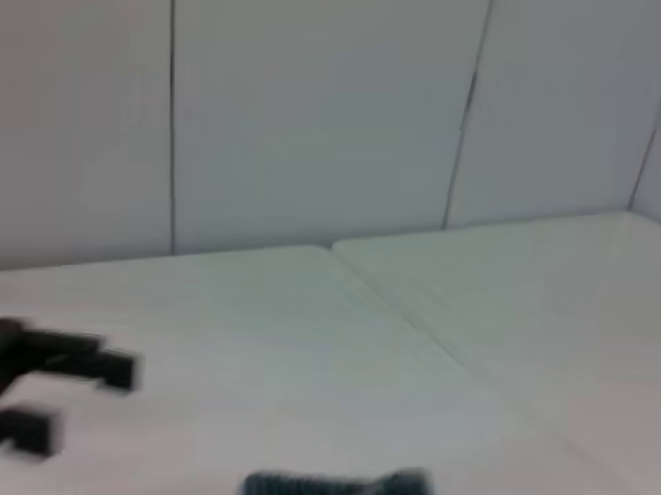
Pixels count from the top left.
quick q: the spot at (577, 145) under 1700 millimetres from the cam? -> Yes
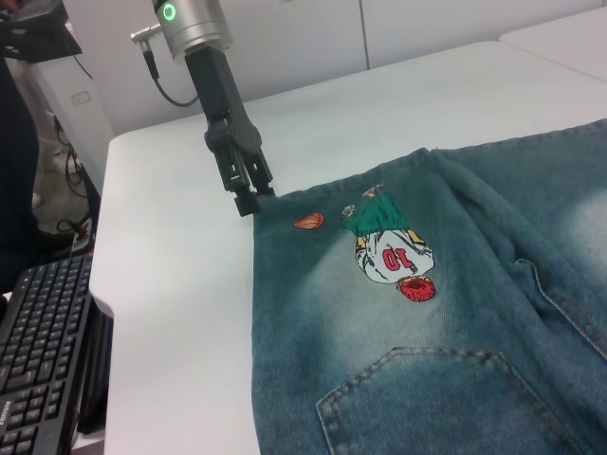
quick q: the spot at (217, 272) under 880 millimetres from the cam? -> Yes
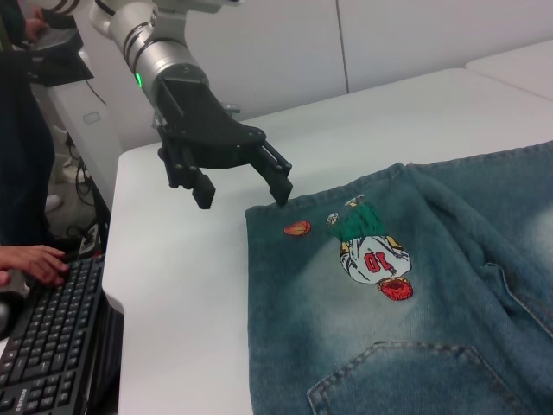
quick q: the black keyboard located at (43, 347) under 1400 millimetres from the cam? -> Yes
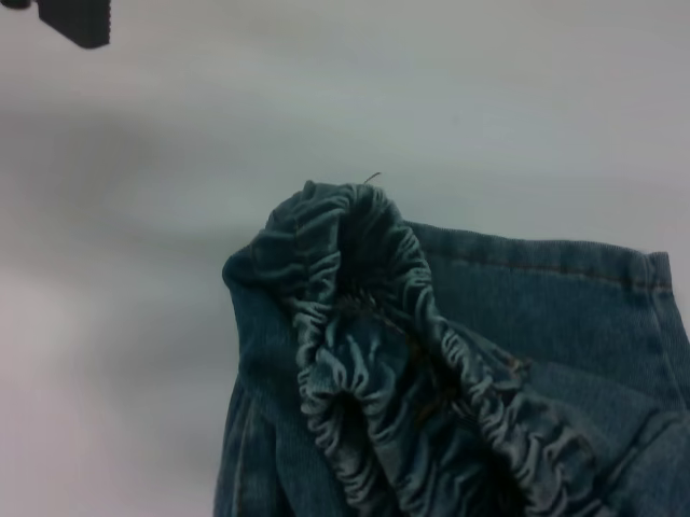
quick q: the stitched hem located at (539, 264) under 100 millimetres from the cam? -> No
